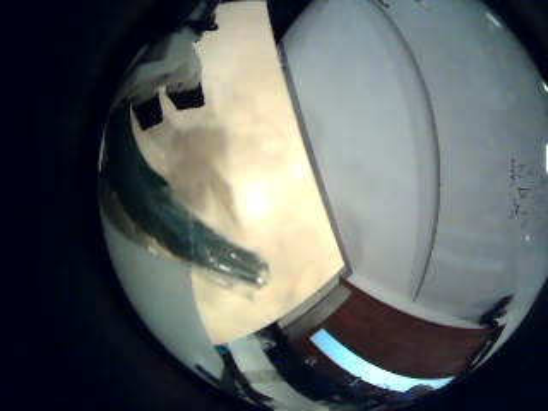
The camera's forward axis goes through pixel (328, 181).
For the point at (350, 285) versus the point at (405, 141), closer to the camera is the point at (405, 141).
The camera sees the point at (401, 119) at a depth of 44.4 centimeters.
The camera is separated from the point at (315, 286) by 23.4 centimeters.
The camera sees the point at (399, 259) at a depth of 72.1 centimeters.
